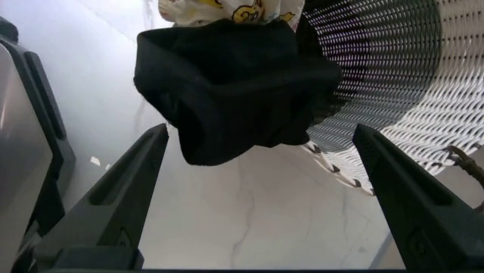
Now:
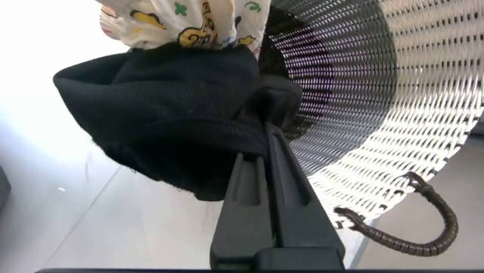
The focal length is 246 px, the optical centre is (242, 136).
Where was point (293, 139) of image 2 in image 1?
[327, 116]
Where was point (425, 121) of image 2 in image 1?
[471, 95]
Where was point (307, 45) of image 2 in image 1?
[343, 21]
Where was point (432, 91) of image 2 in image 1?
[482, 63]
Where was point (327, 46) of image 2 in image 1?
[365, 20]
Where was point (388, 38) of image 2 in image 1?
[433, 7]
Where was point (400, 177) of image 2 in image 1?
[439, 151]
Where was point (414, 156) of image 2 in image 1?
[456, 131]
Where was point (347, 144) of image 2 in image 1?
[383, 120]
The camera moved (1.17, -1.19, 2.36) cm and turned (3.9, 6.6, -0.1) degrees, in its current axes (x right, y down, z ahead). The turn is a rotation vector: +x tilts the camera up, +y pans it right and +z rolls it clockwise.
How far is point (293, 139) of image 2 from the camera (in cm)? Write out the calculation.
Match in image 1: (327, 116)
Lens distortion: small
With the camera's turn undone = (327, 116) rotated by (-3.9, -6.6, 0.1) degrees = (296, 133)
Disparity in y = 133 - 139 = -6 px, too small to triangulate
Estimated depth ≈ 59.2 cm
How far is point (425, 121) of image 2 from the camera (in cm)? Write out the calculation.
Match in image 1: (471, 95)
Lens distortion: small
With the camera's turn undone = (471, 95) rotated by (-3.9, -6.6, 0.1) degrees = (422, 115)
Disparity in y = 115 - 121 = -6 px, too small to triangulate
Estimated depth ≈ 43.4 cm
